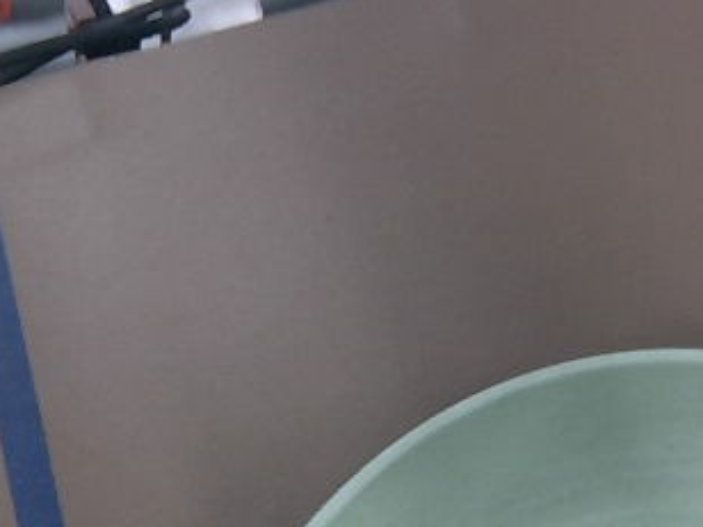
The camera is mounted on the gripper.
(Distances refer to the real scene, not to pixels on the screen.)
Question: Can you measure the spot at pixel [571, 315] to the spot at pixel [569, 407]? Use a full sentence.
Answer: distance from the spot at pixel [571, 315] to the spot at pixel [569, 407] is roughly 0.037 meters

Question: Looking at this photo, what's the depth of the spot at pixel [569, 407]? Use a full sentence.
Answer: The distance from the camera to the spot at pixel [569, 407] is 0.223 meters.

Question: From this vantage point, how far off is the spot at pixel [396, 263]? Use a full sentence.
Answer: The photo places the spot at pixel [396, 263] at a depth of 0.264 meters.

Question: How far from the camera would you say the spot at pixel [571, 315] is? Use a full sentence.
Answer: The estimated depth of the spot at pixel [571, 315] from the camera is 0.254 meters.

Question: Which is more close to camera, the spot at pixel [386, 7] or the spot at pixel [475, 313]? Use a full sentence.
Answer: In the comparison between the spot at pixel [386, 7] and the spot at pixel [475, 313], the closer to the camera is the spot at pixel [475, 313].

